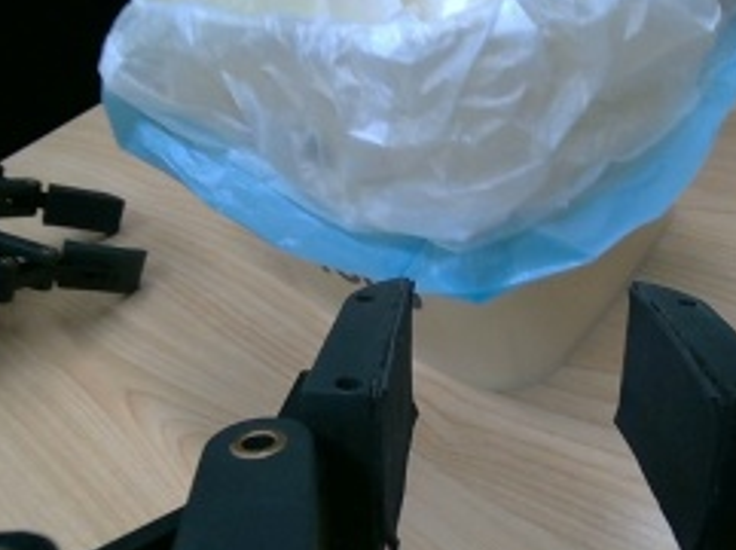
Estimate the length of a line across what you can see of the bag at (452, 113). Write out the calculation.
True size ≈ 21.0 cm
Opposite edges: (108, 113), (728, 113)
Apparent size = 728 − 108 = 620 px
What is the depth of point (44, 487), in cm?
26.7
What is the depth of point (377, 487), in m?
0.08
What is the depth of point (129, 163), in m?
0.46
